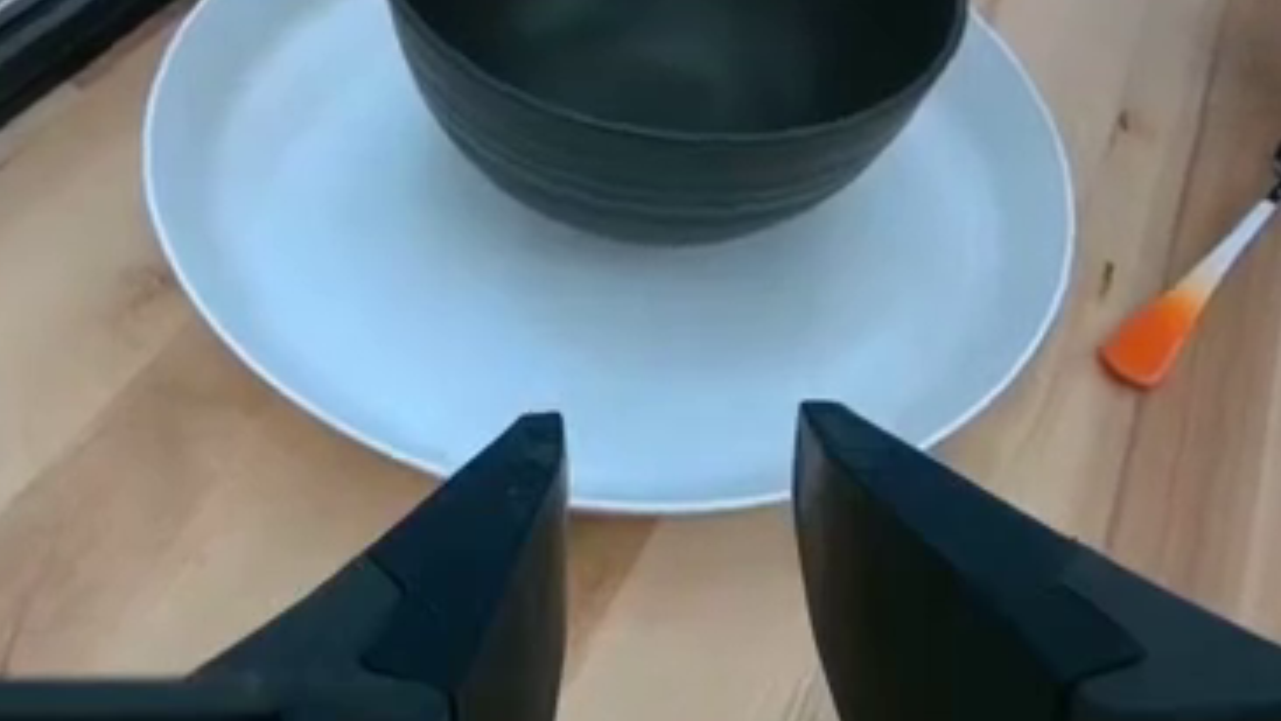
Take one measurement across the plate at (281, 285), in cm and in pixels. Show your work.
Physical size ≈ 24.1 cm
Edges: (145, 132), (1054, 314)
Apparent size = √((1054 − 145)² + (314 − 132)²) = 927 px
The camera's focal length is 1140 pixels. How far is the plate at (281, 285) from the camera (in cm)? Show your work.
Depth = focal length × physical size / apparent size = 1140 × 24.1 / 927 = 29.6 cm
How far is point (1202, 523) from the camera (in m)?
0.278
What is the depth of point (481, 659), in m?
0.063
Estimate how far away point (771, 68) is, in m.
0.329
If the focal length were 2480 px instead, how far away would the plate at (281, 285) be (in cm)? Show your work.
Depth = focal length × physical size / apparent size = 2480 × 24.1 / 927 = 64.5 cm
